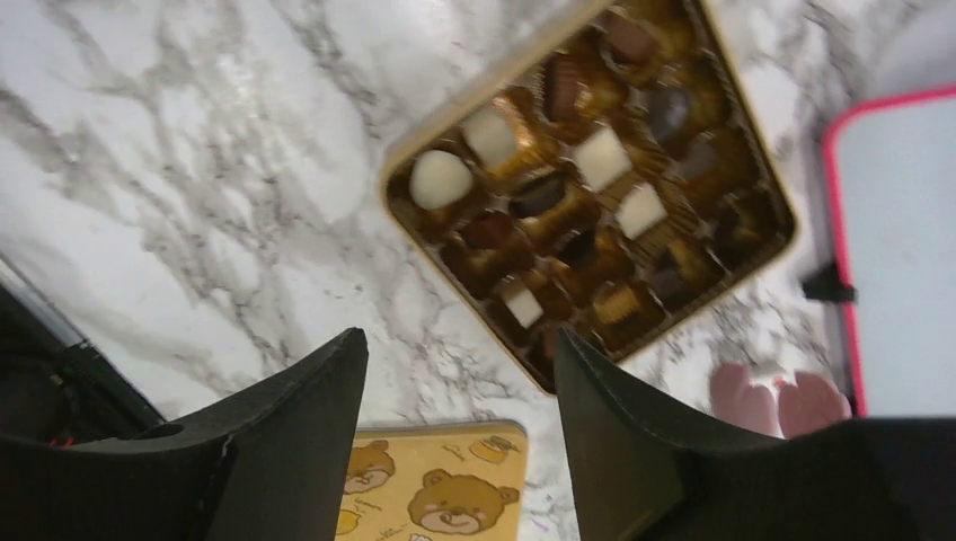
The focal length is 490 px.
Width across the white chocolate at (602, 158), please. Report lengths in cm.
2.8 centimeters
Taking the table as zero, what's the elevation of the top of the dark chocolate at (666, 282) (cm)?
4.5 centimeters
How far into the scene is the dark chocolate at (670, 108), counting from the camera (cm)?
26.0 centimeters
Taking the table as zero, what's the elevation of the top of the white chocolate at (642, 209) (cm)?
3.0 centimeters
